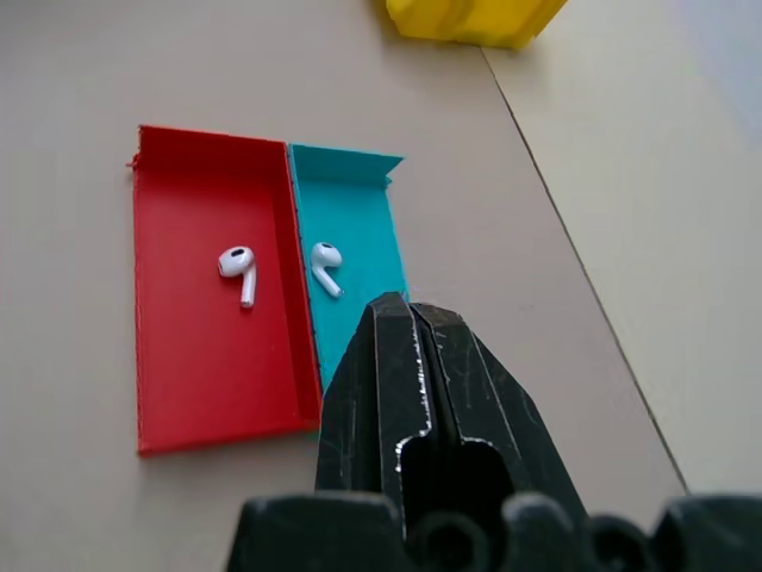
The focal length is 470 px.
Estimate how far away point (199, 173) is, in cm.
24.4
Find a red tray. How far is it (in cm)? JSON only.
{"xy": [226, 370], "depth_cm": 21.3}
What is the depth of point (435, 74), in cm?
37.0
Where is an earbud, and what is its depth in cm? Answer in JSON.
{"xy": [236, 261], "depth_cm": 22.5}
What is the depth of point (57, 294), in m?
0.198
